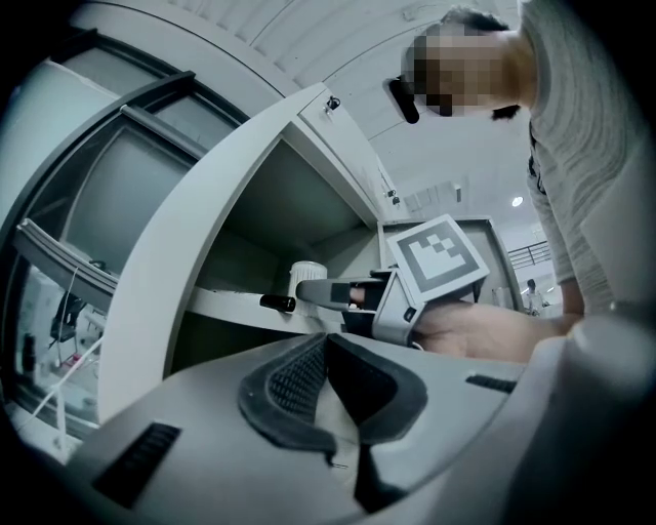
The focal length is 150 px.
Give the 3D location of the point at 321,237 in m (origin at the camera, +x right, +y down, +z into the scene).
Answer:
(-0.019, -0.069, 0.437)

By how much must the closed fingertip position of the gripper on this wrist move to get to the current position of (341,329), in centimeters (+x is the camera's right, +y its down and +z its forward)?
(1.4, 5.4, 12.1)

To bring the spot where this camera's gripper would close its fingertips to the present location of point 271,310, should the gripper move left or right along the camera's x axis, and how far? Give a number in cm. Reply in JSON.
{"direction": "left", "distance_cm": 6.6}

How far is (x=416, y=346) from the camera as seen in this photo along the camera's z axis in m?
0.113

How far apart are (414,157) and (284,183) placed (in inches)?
74.98

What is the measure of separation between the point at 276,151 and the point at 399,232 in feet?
0.910

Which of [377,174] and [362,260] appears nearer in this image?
[362,260]

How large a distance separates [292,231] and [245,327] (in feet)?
1.085

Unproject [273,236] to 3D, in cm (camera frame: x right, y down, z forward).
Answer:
(-16.7, -7.6, 45.2)

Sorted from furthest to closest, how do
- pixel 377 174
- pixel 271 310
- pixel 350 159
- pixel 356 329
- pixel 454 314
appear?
pixel 377 174
pixel 350 159
pixel 356 329
pixel 271 310
pixel 454 314

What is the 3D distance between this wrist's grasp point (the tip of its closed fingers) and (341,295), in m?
0.046

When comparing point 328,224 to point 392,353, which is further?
point 328,224

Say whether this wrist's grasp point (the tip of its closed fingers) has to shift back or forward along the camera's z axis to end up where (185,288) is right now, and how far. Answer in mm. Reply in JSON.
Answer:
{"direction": "back", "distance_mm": 52}

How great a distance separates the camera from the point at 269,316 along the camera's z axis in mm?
146

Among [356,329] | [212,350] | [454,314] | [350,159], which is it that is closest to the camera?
[454,314]

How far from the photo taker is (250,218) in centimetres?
38.3

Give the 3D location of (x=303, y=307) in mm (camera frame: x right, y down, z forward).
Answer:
(-31, 60, 196)

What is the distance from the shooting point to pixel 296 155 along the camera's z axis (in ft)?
0.716

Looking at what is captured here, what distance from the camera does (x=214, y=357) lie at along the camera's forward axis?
0.331 metres

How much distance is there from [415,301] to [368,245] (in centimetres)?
24.3

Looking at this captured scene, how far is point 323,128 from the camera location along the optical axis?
216 mm

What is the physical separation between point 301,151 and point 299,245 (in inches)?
12.51

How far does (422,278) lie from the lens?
10.5 centimetres

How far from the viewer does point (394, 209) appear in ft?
1.546

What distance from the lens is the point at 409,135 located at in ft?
4.210

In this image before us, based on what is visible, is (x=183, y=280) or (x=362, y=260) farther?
(x=362, y=260)

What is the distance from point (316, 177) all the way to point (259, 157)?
0.147m
